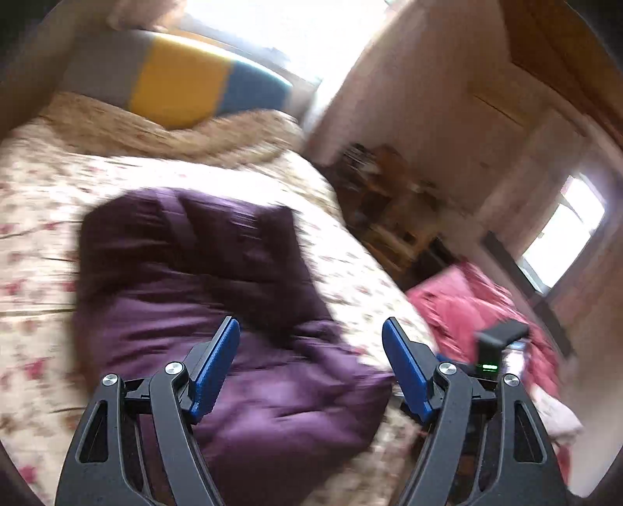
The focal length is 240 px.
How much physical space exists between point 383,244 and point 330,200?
2.569 feet

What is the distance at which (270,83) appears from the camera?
3.075 feet

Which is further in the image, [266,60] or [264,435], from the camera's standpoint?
[266,60]

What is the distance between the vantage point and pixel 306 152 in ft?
4.788

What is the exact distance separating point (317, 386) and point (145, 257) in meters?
0.156

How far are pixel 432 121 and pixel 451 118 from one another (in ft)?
1.345

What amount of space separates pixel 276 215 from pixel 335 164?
65.02 inches

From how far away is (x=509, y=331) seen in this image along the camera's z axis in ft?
0.496

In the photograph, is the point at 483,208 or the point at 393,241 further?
the point at 483,208

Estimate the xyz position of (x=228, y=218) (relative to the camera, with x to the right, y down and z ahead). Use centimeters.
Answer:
(-6.7, -3.3, 18.3)

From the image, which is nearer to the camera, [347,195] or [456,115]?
[347,195]

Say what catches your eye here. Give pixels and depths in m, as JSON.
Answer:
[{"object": "small green light", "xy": [489, 366], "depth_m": 0.135}]

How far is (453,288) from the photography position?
47.29 inches

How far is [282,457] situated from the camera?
0.100m

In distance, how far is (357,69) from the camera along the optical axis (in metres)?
1.120

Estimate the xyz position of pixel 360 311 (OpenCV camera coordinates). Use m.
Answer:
(0.098, 0.101, 0.465)

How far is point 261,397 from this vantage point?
5.21 inches

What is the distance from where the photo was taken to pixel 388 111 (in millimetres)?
1756
